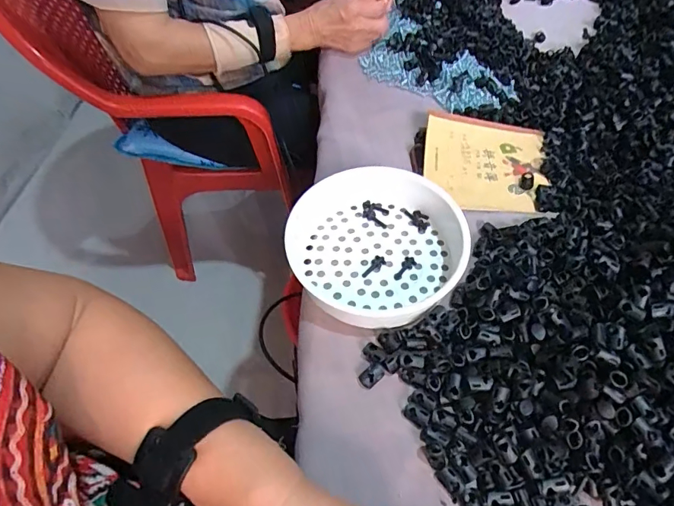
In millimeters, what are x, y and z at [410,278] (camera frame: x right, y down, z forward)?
(71, 24, 420)

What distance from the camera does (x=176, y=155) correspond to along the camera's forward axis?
82.0cm

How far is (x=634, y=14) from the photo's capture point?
0.662 meters

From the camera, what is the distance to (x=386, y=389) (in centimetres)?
36.2

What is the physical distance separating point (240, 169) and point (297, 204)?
0.423m

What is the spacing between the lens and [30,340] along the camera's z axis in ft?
0.949

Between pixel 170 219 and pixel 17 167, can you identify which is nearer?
pixel 170 219

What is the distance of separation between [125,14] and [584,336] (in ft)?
2.013

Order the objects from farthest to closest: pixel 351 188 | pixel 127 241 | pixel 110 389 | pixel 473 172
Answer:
pixel 127 241 > pixel 473 172 > pixel 351 188 > pixel 110 389

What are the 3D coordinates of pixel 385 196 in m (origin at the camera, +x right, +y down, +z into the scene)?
(0.053, -0.060, 0.466)

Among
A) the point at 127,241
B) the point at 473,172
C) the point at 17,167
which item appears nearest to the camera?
the point at 473,172

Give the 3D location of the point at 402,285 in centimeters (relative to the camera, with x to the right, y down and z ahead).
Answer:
(6.3, 3.1, 41.7)

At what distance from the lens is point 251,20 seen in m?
0.614

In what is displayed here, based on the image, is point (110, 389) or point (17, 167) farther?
point (17, 167)

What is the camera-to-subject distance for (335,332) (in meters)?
0.397

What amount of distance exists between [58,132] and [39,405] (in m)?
1.483

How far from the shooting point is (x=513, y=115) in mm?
561

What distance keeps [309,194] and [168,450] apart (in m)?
0.246

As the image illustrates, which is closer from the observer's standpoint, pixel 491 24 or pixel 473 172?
pixel 473 172

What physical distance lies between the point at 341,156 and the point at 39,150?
4.094 feet

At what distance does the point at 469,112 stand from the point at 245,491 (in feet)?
1.624

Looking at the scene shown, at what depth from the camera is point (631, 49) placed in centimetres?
55.4

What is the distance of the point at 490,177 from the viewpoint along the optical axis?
0.506 meters
